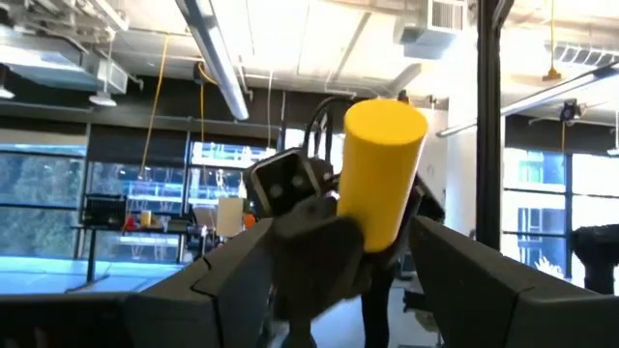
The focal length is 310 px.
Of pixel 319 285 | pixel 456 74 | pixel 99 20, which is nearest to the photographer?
pixel 319 285

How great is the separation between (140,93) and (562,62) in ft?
17.56

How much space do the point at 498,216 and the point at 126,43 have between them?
456.5 centimetres

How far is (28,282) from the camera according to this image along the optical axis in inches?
143.18

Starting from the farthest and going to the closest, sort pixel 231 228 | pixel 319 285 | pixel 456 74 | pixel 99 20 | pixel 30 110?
pixel 30 110
pixel 456 74
pixel 99 20
pixel 231 228
pixel 319 285

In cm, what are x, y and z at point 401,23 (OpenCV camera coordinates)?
(90.8, -156.4, 316.9)

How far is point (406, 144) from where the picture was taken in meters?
0.10

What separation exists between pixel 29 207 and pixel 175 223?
213.3 cm

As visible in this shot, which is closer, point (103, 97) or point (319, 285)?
point (319, 285)

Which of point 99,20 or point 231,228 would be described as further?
point 99,20

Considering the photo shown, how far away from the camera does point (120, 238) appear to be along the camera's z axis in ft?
14.14

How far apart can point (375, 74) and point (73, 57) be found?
3725 mm

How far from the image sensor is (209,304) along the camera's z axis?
2.22 inches

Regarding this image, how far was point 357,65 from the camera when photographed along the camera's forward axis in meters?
4.22

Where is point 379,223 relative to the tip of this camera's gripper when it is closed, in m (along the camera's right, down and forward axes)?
(0.018, 0.000, 0.021)

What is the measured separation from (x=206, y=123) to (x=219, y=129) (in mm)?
204

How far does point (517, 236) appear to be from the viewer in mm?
4709

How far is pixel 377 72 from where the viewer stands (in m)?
4.36

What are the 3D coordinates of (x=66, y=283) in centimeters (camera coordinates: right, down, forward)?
(-295.6, 127.7, 371.9)

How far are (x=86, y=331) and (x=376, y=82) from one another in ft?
16.09

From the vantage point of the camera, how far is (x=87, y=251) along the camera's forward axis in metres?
4.28

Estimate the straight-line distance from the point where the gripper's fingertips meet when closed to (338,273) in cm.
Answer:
4.4

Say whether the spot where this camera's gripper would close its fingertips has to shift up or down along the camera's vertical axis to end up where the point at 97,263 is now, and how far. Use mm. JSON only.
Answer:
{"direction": "down", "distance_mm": 1149}

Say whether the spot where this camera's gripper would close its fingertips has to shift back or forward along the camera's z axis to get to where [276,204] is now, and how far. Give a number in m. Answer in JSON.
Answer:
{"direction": "forward", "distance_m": 0.121}

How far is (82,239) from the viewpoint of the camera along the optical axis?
169.04 inches

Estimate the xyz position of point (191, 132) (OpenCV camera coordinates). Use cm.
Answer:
(-185.1, -67.7, 476.4)
